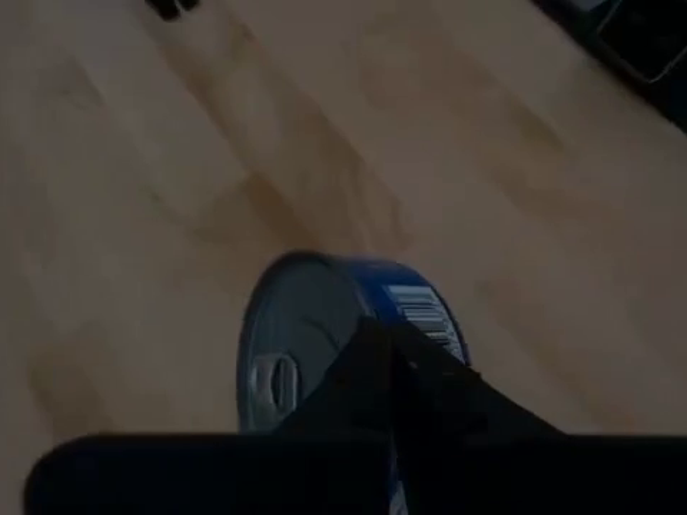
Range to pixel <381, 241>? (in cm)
22.3cm

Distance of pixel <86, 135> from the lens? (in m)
0.245m

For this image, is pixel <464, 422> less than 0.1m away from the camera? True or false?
true

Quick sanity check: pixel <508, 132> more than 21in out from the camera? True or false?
false

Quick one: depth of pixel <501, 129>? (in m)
0.245m

